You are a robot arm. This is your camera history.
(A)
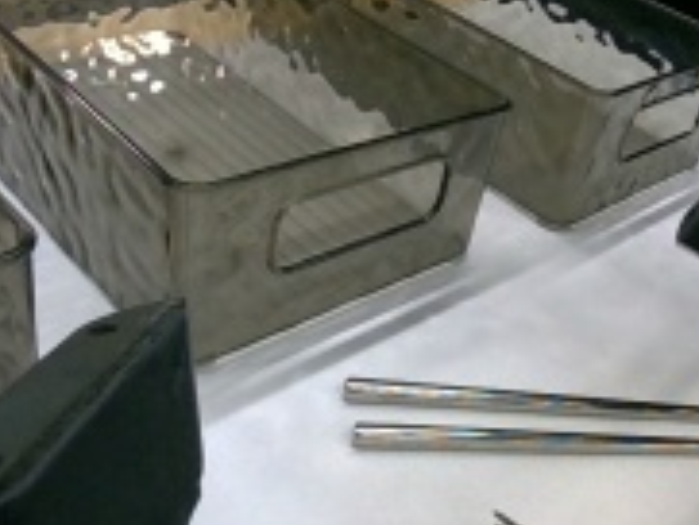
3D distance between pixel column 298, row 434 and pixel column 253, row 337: 4.4 centimetres
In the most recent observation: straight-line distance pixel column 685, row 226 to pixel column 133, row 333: 25.8 centimetres
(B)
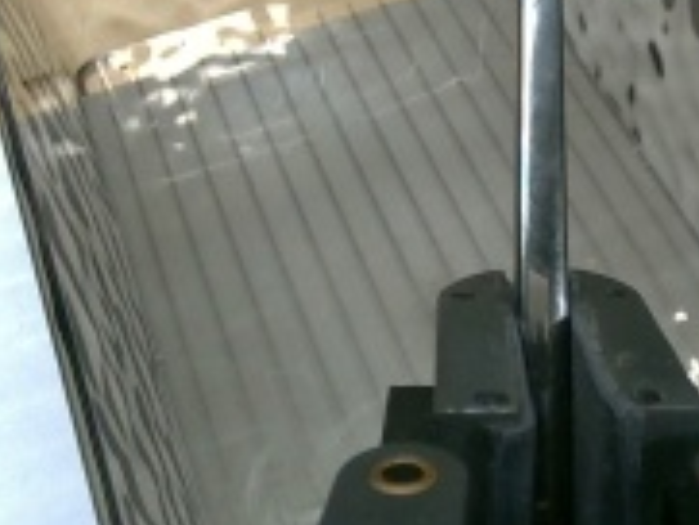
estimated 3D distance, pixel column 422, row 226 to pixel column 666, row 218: 6.9 centimetres
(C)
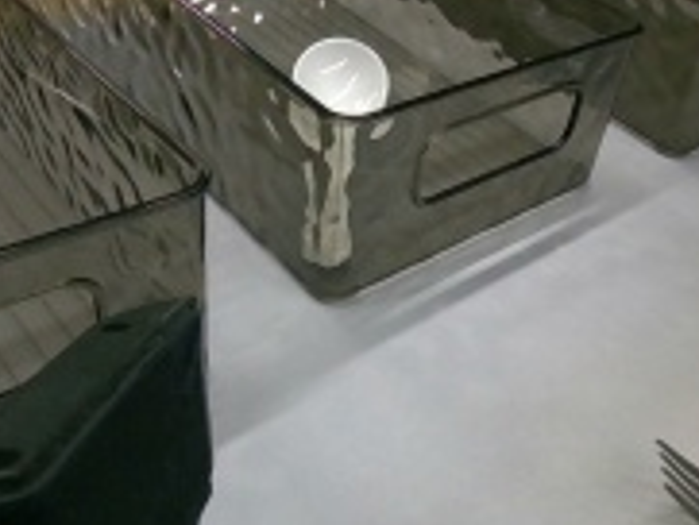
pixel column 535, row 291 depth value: 31.4 centimetres
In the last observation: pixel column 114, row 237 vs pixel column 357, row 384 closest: pixel column 114, row 237
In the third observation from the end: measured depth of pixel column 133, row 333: 8.8 centimetres
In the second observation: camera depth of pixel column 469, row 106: 25.5 centimetres
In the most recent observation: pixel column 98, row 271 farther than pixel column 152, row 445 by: 13.0 centimetres
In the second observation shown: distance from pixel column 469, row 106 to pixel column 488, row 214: 4.0 centimetres
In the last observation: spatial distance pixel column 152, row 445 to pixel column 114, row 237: 13.4 centimetres
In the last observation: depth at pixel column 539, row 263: 32.5 centimetres
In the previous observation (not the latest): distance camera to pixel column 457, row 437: 7.9 centimetres
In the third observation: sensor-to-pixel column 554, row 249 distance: 33.3 centimetres
